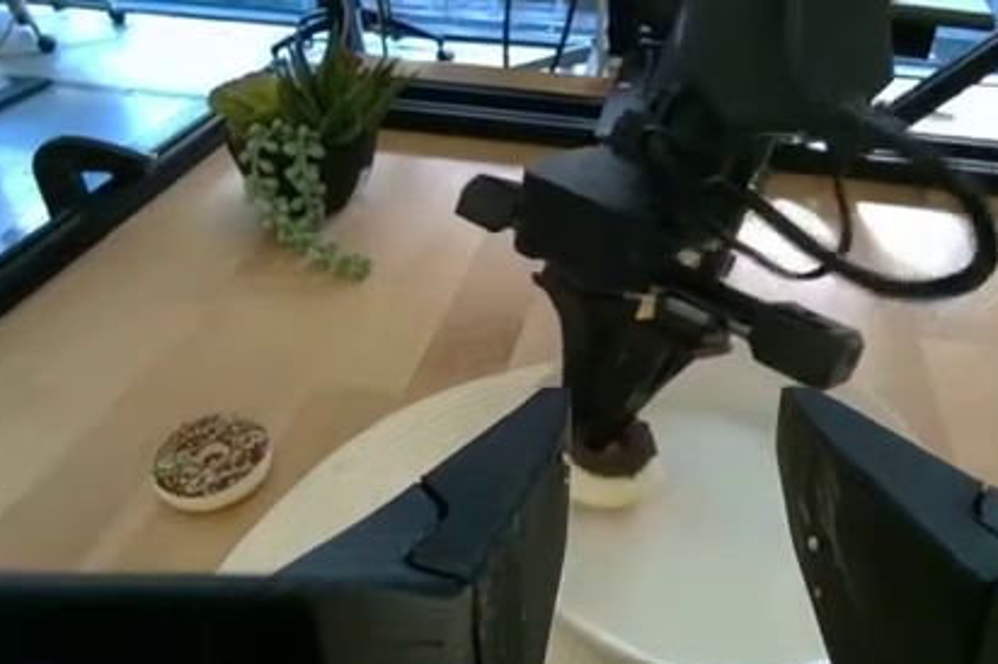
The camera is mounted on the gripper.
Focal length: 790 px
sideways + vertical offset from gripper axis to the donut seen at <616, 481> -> 0.8 cm to the left and 14.2 cm down.
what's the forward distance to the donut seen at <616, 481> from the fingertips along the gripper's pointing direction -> It's 20.0 cm.
